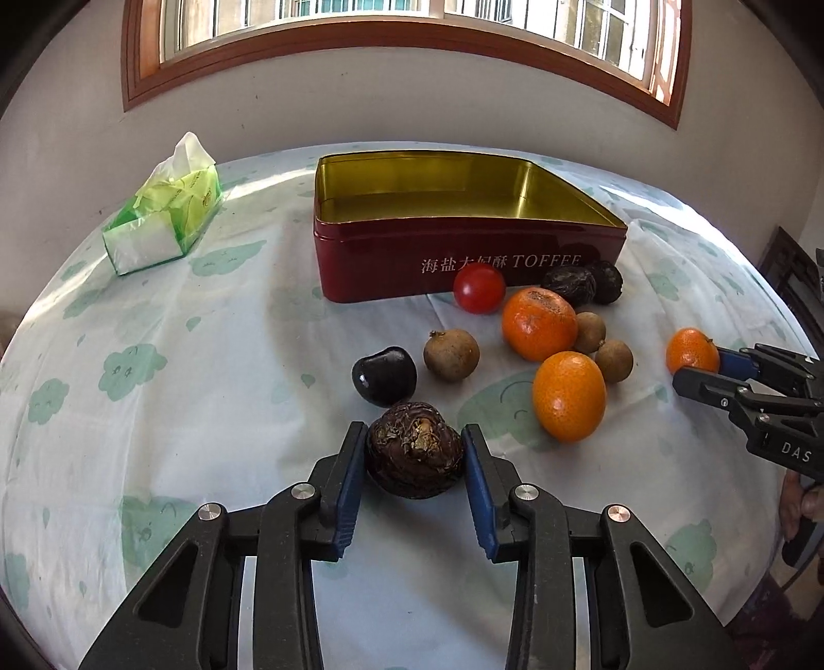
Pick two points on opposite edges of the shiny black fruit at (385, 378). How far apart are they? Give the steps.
Actual size ≈ 2.7 cm
Opposite edges: (356, 390), (415, 367)
Size in pixels = √((415 − 356)² + (390 − 367)²) = 63 px
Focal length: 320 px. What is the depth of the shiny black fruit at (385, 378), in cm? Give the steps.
Depth = focal length × actual size / size in pixels = 320 × 2.7 / 63 = 13.7 cm
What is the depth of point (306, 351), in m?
0.16
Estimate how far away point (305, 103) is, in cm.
49.6
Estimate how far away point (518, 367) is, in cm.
15.9
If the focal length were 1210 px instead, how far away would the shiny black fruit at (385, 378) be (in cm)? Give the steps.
Depth = focal length × actual size / size in pixels = 1210 × 2.7 / 63 = 51.9 cm
